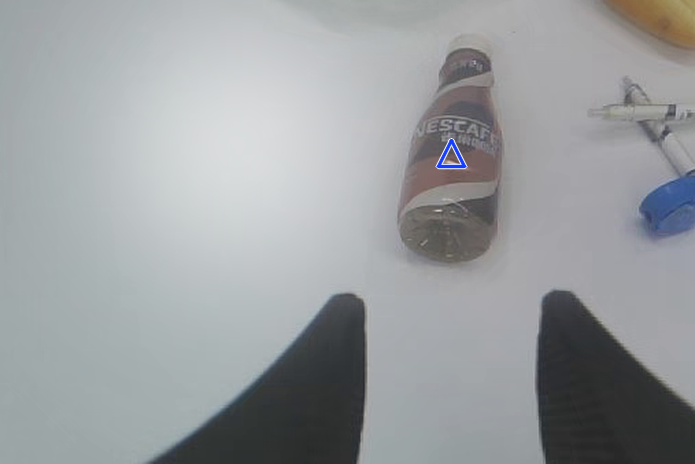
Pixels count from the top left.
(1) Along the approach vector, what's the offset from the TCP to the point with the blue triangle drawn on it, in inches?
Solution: 10.3
